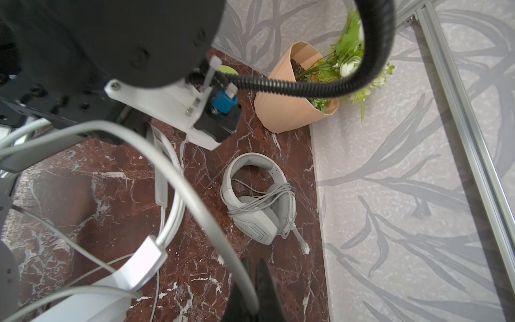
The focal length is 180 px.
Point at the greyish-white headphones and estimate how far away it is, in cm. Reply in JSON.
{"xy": [263, 216], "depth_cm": 37.8}
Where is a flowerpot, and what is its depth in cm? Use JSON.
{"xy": [285, 113], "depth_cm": 48.5}
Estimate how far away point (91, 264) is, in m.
0.29
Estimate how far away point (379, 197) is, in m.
0.53
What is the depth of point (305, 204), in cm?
60.8
